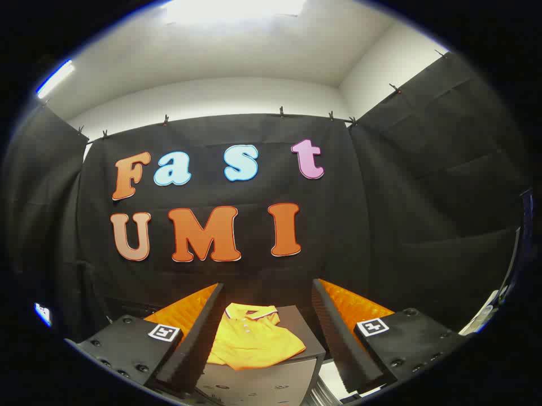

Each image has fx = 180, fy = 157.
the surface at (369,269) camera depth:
1063 millimetres
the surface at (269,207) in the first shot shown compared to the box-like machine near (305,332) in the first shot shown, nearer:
The box-like machine near (305,332) in the first shot shown
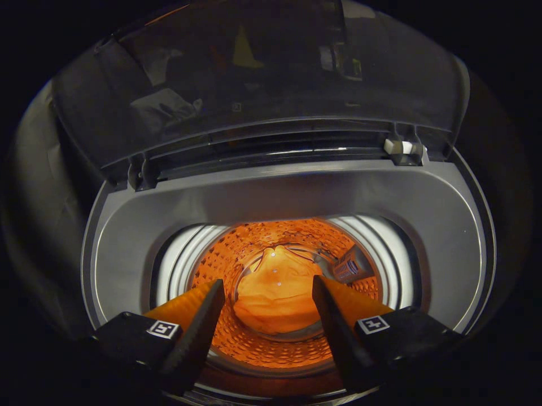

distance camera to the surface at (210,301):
109 millimetres
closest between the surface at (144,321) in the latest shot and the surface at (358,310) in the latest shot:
The surface at (144,321) in the latest shot
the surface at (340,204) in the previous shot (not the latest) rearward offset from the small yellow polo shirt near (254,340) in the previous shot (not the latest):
805 millimetres
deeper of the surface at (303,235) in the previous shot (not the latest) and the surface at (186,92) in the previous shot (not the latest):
The surface at (186,92) in the previous shot (not the latest)
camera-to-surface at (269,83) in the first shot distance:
2289 millimetres
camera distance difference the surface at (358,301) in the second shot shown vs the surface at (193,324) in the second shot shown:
22 millimetres
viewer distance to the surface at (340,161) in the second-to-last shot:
1272 millimetres
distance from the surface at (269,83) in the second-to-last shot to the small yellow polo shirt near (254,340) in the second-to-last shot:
3201 millimetres
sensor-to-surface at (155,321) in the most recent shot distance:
64 millimetres
